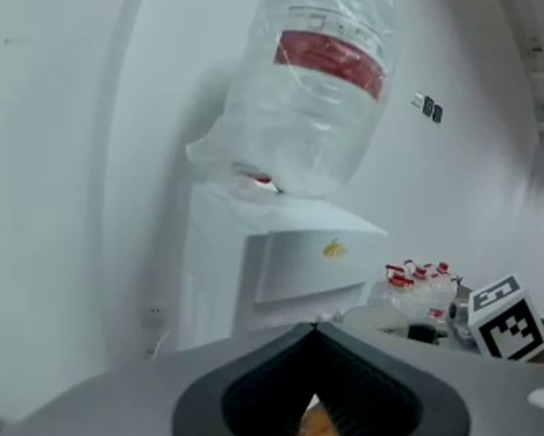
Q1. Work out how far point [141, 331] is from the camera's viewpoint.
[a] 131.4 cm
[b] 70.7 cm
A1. b

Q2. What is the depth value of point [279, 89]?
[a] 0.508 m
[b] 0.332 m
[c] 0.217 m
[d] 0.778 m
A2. b

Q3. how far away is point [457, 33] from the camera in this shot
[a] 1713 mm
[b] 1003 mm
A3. b

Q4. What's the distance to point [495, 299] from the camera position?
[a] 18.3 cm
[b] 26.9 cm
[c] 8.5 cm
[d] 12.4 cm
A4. a

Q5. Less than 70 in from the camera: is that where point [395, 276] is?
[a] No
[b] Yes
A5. b

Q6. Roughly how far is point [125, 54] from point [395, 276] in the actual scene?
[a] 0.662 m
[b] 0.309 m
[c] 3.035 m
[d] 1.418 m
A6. d

